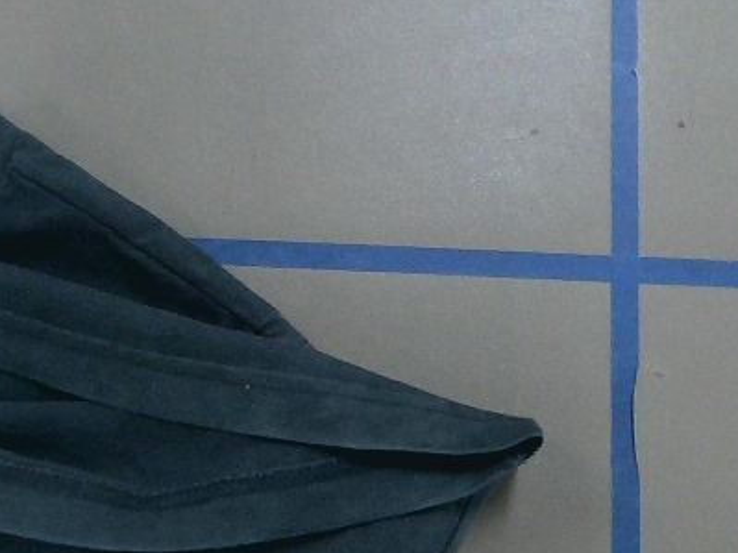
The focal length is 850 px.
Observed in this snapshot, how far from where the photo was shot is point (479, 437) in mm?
291

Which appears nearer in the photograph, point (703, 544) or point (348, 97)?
point (703, 544)

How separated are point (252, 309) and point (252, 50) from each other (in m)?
0.10

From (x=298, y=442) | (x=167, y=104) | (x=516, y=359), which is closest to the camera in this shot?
(x=298, y=442)

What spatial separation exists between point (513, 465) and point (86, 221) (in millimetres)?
174

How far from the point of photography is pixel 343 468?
0.29 metres

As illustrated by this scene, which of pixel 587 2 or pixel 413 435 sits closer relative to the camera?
pixel 413 435

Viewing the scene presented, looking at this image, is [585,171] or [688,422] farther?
[585,171]

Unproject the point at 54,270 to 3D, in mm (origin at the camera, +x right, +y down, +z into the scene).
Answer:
(-113, -2, 304)

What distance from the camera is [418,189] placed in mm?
323

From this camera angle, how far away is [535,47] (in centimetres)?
33.6

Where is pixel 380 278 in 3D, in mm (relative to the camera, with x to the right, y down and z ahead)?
(4, 1, 315)

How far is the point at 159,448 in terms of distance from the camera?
11.23 inches

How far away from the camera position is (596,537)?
29.5cm

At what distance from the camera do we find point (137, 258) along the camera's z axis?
0.30m

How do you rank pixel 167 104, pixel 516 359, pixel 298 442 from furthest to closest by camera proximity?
pixel 167 104 > pixel 516 359 > pixel 298 442

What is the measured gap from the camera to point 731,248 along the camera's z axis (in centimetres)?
31.8

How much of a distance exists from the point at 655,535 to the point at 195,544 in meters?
0.16

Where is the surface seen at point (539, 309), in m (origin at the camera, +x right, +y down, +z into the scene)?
(0.062, 0.012, 0.313)

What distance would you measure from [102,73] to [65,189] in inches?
2.12

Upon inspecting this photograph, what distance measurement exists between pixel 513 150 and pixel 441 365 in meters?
0.09

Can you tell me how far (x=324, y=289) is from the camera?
1.030 feet

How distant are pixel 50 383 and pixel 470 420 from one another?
0.14 meters
